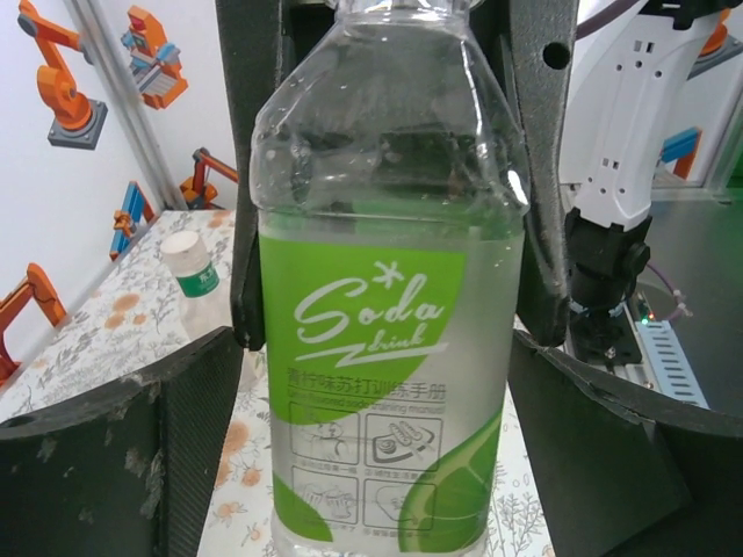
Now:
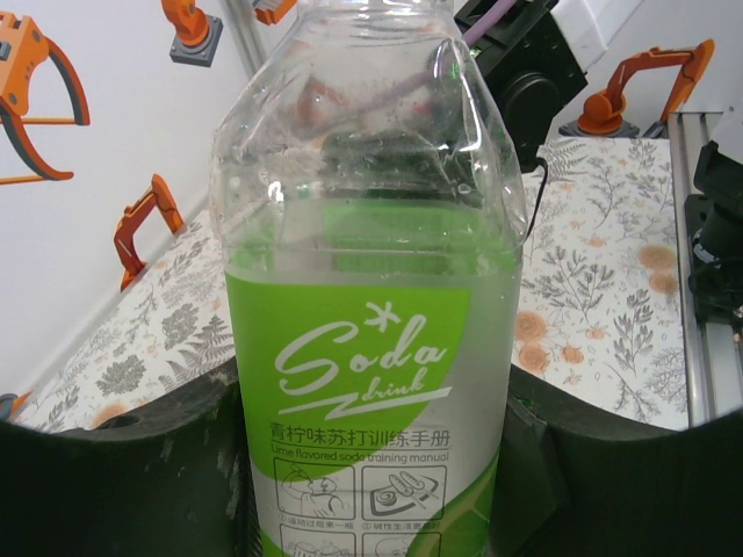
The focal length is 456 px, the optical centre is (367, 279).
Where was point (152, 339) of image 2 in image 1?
hidden
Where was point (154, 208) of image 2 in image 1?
[31, 300]
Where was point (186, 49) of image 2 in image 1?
[66, 132]
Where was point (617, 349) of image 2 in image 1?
hidden
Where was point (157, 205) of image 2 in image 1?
[34, 297]
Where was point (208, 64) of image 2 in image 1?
[92, 147]
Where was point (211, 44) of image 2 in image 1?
[95, 127]
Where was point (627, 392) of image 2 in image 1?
hidden
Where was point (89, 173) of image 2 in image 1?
out of view
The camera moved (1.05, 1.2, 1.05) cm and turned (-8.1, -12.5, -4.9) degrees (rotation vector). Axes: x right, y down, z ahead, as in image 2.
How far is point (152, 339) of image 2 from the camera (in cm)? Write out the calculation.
In image 1: hidden, so can't triangulate
Depth by eye: about 59.3 cm
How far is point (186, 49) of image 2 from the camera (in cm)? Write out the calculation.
In image 1: (66, 132)
Lens distortion: small
Without the rotation = (66, 132) rotated by (8.1, 12.5, 4.9) degrees = (195, 57)
Disparity in x = 195 - 186 = 9 px, too small to triangulate
Depth by eye: about 75.6 cm
